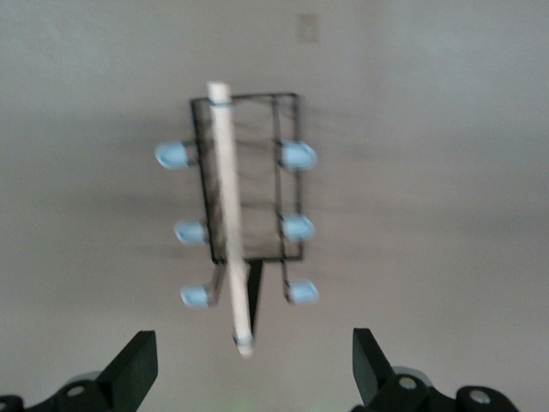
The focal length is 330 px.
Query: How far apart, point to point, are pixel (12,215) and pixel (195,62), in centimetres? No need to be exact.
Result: 35 centimetres.
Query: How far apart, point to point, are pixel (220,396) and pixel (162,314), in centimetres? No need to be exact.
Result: 20 centimetres.
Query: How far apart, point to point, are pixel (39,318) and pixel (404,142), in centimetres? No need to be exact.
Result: 62 centimetres.
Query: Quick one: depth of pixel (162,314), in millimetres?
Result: 529 millimetres.
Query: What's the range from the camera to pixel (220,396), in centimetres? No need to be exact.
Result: 59 centimetres.
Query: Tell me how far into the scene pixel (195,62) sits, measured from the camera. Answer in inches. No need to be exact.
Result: 16 inches.
